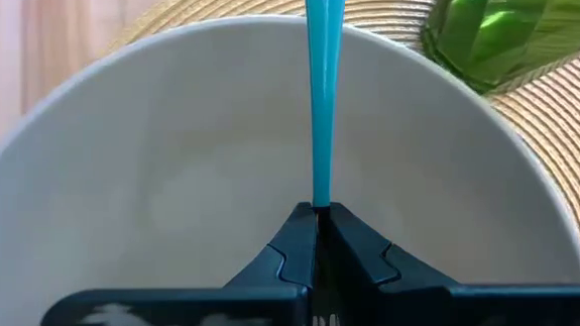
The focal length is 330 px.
What's the front-to-back distance from the spot at pixel [495, 201] to the spot at pixel [181, 212], relative to the camera? Use a full sentence.
The distance from the camera to the spot at pixel [181, 212] exceeds that to the spot at pixel [495, 201] by 4.4 centimetres.
Given the spot at pixel [297, 157] and the spot at pixel [101, 131], return the one farther from the camera. Use a full sentence.
Seen from the camera, of the spot at pixel [297, 157] and the spot at pixel [101, 131] the further one is the spot at pixel [297, 157].
Out of the spot at pixel [288, 197] and the spot at pixel [99, 103], which one is the farther away? Use a full sentence.
As for the spot at pixel [288, 197] and the spot at pixel [99, 103], the farther away is the spot at pixel [288, 197].
Depth-wise, the teal utensil at pixel [324, 97] or the spot at pixel [126, 40]: which comes first? Use a full sentence.
From the camera's viewpoint, the closer of the teal utensil at pixel [324, 97] and the spot at pixel [126, 40] is the teal utensil at pixel [324, 97].
Estimate the distance that separates the teal utensil at pixel [324, 97] and the spot at pixel [99, 103]. Use a full sentence.
The vector from the teal utensil at pixel [324, 97] to the spot at pixel [99, 103] has a length of 6.7 centimetres.
What is the direct line distance between the spot at pixel [297, 157] and the spot at pixel [495, 201]? Use a full sentence.
The distance from the spot at pixel [297, 157] to the spot at pixel [495, 201] is 8.1 centimetres.
